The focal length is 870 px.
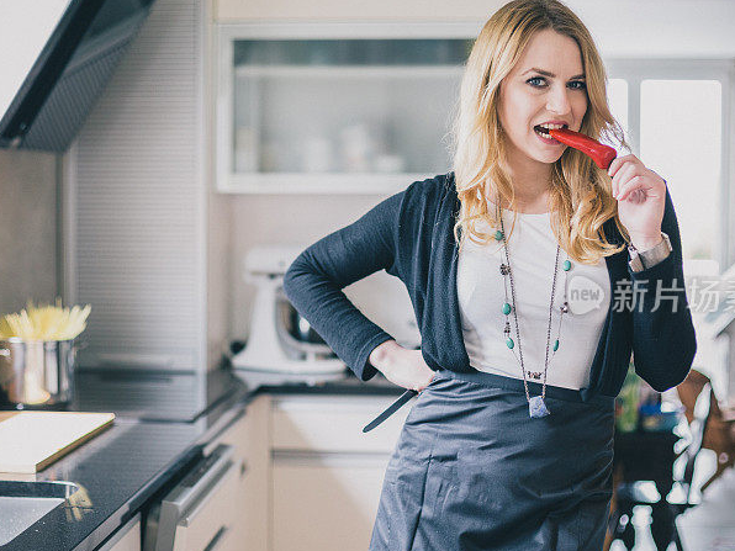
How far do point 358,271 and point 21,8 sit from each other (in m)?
1.00

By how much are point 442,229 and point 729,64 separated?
5513 millimetres

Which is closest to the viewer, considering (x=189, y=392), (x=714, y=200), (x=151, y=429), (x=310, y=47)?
(x=151, y=429)

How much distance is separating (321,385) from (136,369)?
591mm

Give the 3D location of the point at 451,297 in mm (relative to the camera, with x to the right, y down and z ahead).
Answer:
(129, 34, 1330)

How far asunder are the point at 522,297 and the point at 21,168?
1630 mm

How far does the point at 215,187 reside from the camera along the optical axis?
267 centimetres

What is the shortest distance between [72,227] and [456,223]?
163 cm

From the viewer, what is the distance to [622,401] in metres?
2.41

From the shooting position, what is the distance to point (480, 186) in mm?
1353

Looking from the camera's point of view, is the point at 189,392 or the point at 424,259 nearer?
the point at 424,259

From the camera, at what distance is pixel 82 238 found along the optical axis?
2.63 meters

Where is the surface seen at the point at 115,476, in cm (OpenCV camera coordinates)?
(-43, 35, 148)

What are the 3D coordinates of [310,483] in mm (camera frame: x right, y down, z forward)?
(-160, 582, 2406)

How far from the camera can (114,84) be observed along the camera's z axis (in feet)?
8.47

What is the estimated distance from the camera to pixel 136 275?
2603mm

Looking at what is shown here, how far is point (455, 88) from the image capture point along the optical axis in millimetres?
2718

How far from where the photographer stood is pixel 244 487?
7.38ft

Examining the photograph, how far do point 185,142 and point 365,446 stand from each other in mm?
1043

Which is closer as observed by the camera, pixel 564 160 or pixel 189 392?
pixel 564 160

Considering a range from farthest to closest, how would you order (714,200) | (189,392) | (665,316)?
(714,200)
(189,392)
(665,316)

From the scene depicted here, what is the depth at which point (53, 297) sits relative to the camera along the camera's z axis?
8.56 feet
